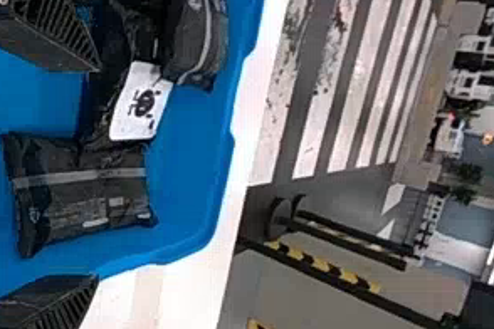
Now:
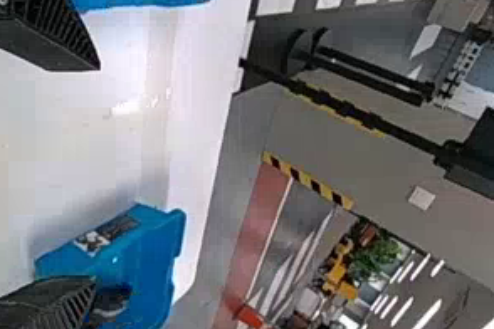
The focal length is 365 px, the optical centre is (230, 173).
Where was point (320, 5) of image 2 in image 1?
[295, 175]
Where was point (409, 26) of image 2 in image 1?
[376, 186]
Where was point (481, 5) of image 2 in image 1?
[435, 168]
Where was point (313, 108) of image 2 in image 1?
[297, 272]
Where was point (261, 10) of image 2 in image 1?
hidden
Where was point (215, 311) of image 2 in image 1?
out of view
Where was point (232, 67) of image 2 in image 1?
[221, 278]
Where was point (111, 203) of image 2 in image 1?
out of view
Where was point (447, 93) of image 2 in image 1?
[423, 242]
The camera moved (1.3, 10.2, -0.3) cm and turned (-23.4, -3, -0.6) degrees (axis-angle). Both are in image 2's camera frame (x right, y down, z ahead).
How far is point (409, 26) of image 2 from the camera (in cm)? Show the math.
Match in image 1: (376, 186)
Lens distortion: small
Corrected for the turn = (376, 186) rotated by (23.4, 3, 0.6) degrees = (411, 30)
Shift in y = 30 − 26 = 4 px, too small to triangulate
Depth by eye ≈ 484.6 cm
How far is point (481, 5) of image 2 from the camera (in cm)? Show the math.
Match in image 1: (435, 168)
Lens distortion: small
Corrected for the turn = (435, 168) rotated by (23.4, 3, 0.6) degrees = (484, 9)
Shift in y = 9 − 5 = 4 px, too small to triangulate
Depth by eye ≈ 635.7 cm
